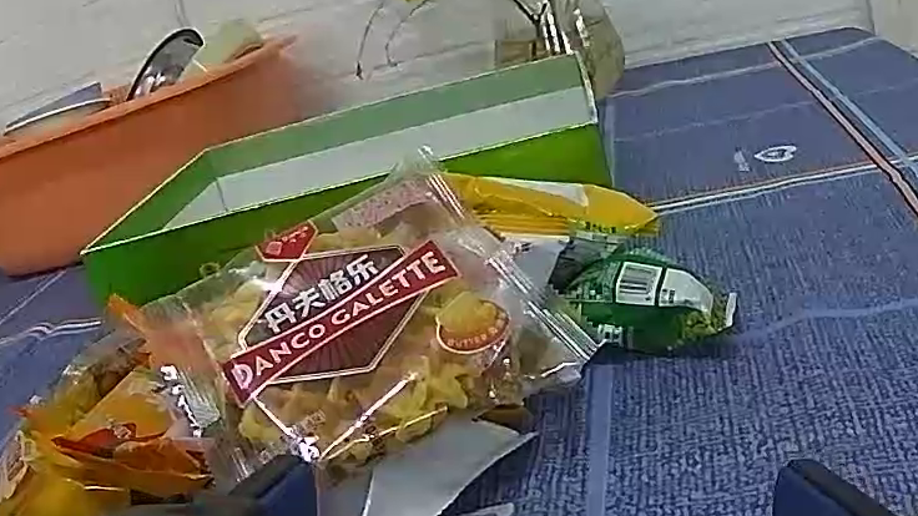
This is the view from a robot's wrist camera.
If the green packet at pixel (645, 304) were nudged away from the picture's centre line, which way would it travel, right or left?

right

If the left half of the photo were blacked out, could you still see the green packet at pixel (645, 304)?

yes

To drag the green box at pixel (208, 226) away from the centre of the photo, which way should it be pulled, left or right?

left

